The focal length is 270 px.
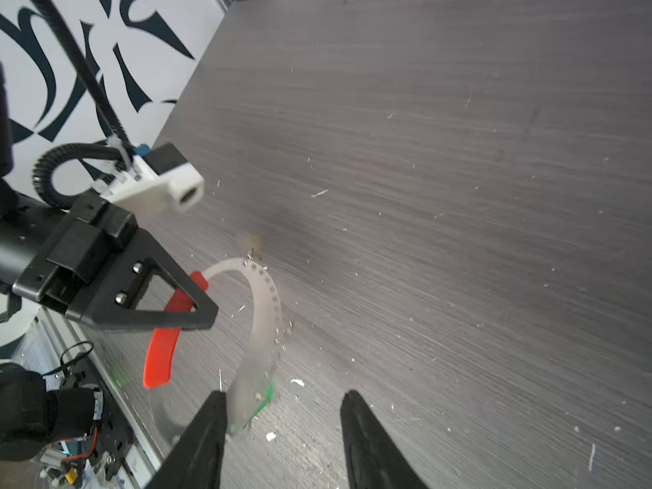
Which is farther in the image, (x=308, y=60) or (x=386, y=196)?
(x=308, y=60)

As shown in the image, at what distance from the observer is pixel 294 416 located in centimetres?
28.6

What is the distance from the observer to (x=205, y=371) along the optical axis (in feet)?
1.100

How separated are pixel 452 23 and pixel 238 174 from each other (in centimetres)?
34.2

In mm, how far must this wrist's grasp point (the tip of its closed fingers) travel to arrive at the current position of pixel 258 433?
253

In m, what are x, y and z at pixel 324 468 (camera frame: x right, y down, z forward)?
(-0.003, 0.201, 0.264)

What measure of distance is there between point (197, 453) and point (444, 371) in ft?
0.802

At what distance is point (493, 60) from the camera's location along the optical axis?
13.57 inches

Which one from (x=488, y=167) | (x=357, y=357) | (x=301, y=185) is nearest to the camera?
(x=357, y=357)

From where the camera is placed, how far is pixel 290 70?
1.510ft

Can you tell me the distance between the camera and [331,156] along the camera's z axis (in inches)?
14.78

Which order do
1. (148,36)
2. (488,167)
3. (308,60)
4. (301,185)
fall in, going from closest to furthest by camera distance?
(488,167) → (301,185) → (308,60) → (148,36)

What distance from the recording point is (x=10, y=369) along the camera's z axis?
0.284m

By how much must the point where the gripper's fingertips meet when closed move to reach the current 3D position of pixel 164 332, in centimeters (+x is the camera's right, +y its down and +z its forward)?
(-9.9, 0.7, 8.7)

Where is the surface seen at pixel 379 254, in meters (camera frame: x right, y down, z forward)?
(0.055, 0.010, 0.313)

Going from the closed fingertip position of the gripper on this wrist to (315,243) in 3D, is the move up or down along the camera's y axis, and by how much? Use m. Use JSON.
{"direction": "up", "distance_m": 0.052}

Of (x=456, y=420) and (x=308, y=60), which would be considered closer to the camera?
(x=456, y=420)

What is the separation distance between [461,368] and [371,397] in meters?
0.084

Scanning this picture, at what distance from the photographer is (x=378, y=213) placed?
0.328m

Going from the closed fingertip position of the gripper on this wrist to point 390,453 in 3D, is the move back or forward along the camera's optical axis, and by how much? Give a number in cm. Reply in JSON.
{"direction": "back", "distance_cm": 2.4}

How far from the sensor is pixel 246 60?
1.686 ft

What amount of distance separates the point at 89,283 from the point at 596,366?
0.360 meters

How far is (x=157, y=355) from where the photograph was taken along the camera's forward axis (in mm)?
172

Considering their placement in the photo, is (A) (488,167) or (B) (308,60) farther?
(B) (308,60)

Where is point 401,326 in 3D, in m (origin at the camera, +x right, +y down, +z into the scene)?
(0.071, 0.076, 0.284)

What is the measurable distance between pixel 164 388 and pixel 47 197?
0.290m

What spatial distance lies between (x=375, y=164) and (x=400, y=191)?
49 millimetres
